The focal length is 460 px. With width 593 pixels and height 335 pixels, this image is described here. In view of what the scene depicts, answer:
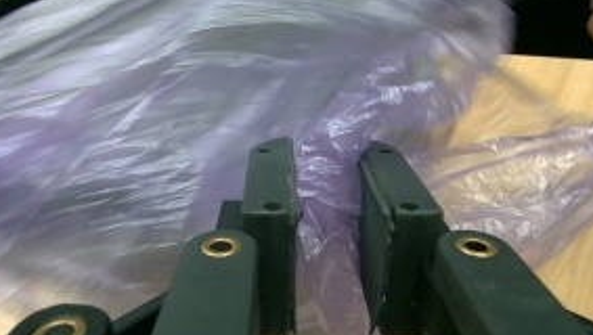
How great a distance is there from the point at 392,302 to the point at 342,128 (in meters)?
0.044

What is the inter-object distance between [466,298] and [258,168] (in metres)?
0.049

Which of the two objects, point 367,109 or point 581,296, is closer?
point 367,109

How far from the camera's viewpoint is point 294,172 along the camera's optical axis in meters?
0.096

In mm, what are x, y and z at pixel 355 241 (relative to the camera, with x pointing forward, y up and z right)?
(99, -16, 13)

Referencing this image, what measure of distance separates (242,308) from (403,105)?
74 millimetres

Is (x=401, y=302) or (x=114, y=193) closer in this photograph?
(x=401, y=302)

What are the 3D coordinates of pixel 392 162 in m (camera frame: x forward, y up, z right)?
(0.099, 0.001, 0.021)

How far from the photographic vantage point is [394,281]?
82 millimetres

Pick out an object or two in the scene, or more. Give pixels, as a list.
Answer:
- bag (156, 99)

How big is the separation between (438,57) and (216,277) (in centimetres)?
8.9

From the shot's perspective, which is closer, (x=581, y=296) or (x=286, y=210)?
(x=286, y=210)

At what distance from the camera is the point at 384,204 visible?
0.086 m

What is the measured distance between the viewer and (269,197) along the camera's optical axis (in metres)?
0.085

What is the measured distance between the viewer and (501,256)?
71mm

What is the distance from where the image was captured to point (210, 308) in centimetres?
5.9

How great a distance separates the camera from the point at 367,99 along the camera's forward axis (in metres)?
0.115

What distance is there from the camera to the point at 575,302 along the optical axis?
0.291 m
